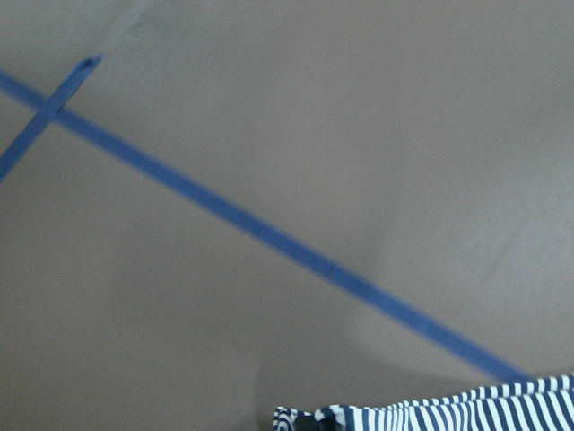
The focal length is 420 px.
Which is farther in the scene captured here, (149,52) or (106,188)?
(149,52)

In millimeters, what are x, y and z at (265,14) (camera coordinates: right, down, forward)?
(-14, -124, 255)

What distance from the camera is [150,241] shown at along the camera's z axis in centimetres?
21.6

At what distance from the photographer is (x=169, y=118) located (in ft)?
0.766

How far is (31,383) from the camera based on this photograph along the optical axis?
194mm

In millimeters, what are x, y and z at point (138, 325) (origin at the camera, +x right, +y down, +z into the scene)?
(-73, 53, 205)

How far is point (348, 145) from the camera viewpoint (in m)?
0.234

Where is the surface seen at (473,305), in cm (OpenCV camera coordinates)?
(9.5, 4.5, 21.2)

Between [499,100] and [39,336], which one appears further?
[499,100]

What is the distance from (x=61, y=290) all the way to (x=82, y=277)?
12 millimetres

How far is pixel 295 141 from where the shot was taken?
0.765 ft

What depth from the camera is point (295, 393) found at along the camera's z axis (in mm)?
200

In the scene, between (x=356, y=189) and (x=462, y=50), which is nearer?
(x=356, y=189)

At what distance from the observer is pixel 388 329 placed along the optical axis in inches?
8.25

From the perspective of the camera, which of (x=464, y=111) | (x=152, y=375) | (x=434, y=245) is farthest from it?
(x=464, y=111)

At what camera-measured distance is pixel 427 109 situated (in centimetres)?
24.2

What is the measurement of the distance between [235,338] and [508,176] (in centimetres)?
17.2

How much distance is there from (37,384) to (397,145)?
0.719ft

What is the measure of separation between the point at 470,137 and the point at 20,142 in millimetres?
250

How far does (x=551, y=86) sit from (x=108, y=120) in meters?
0.260

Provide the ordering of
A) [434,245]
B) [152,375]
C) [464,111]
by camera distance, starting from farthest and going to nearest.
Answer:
[464,111] > [434,245] > [152,375]

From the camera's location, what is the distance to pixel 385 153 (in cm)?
23.3

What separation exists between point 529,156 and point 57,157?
0.261m
